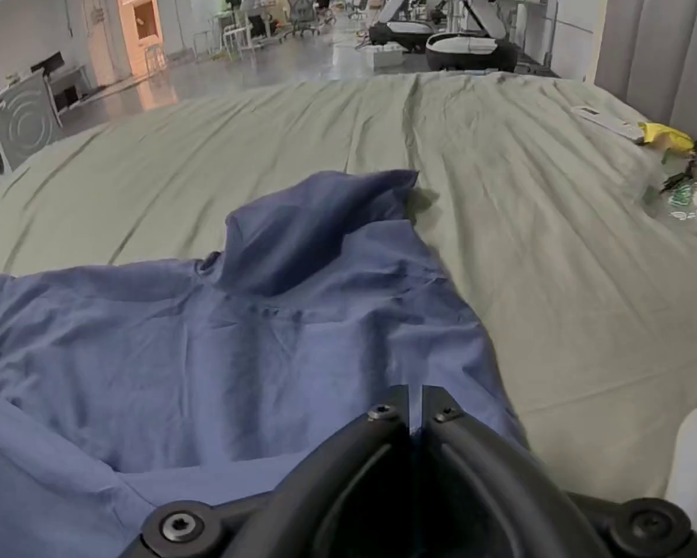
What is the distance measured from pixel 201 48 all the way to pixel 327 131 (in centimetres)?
677.6

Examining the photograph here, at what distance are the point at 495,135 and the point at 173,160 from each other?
0.494 m

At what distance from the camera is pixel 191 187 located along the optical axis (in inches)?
15.52

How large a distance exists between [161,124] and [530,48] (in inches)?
145.96

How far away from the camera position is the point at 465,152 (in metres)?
0.378

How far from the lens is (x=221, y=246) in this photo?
30.6 centimetres

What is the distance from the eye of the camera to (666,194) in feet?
0.889

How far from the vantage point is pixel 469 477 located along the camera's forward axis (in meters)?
0.065

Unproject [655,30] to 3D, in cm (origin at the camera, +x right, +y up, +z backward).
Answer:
(57.6, 48.8, -31.9)

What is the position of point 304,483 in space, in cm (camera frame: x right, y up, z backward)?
(-1.2, -4.5, -6.6)

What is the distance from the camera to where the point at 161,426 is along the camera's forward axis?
0.609 feet

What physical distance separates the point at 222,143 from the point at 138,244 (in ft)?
0.785

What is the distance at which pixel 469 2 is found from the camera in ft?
5.723

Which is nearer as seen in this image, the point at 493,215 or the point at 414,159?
the point at 493,215

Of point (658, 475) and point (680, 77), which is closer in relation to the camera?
point (658, 475)

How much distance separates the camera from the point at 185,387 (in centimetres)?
20.5

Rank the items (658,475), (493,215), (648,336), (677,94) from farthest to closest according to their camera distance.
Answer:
(677,94) > (493,215) > (648,336) > (658,475)

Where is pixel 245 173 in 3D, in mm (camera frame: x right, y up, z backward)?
(-135, 129, -399)

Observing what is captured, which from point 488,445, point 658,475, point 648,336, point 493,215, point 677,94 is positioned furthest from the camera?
point 677,94

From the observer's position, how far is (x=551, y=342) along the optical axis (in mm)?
194

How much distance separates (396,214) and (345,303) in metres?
0.097

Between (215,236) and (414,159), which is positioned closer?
(215,236)

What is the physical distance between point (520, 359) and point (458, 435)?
142 mm
